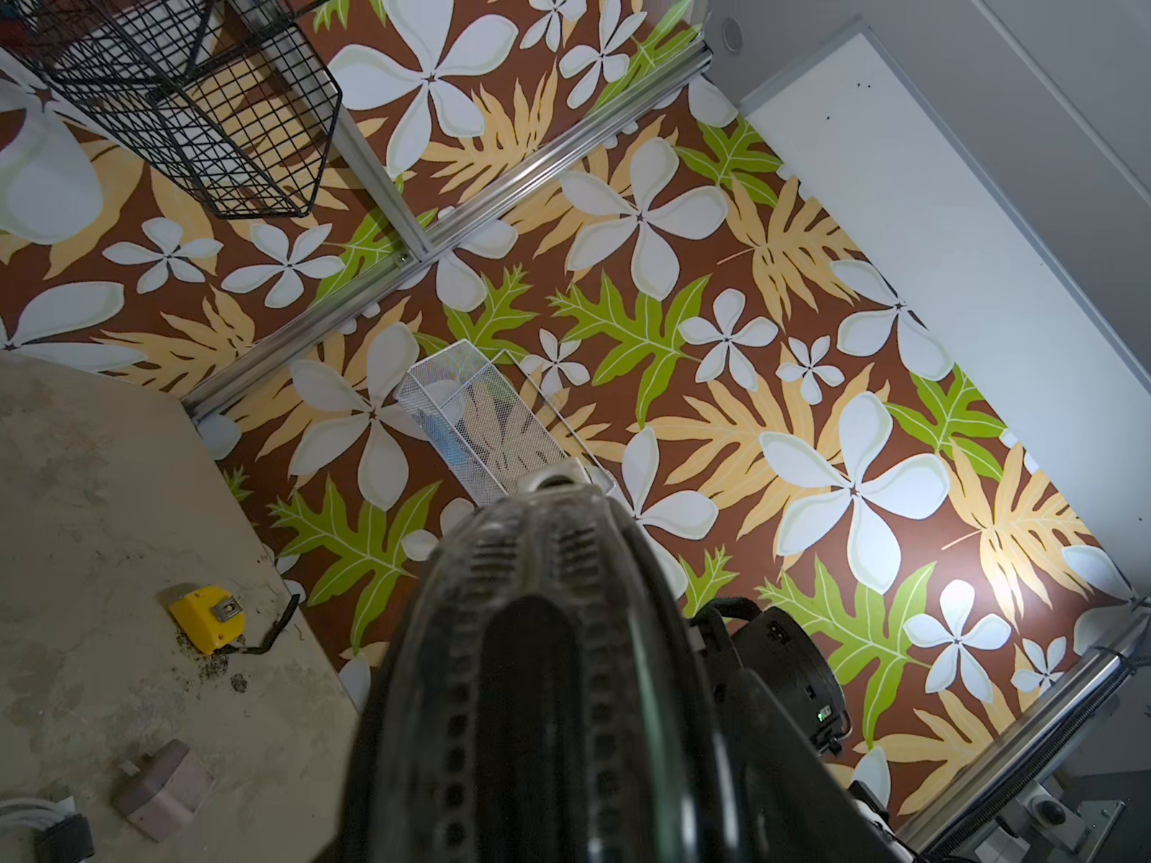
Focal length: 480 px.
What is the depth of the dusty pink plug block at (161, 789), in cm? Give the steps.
Actual size: about 5.1 cm
Endpoints: (142, 766), (190, 822)
Size in the image = sqrt((190 - 142)^2 + (822 - 766)^2) = 74 px
Depth = focal length * actual size / size in the image = 480 * 5.1 / 74 = 33.1 cm
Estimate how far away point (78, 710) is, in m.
0.35
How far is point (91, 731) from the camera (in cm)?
34.6
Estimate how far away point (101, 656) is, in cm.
38.1
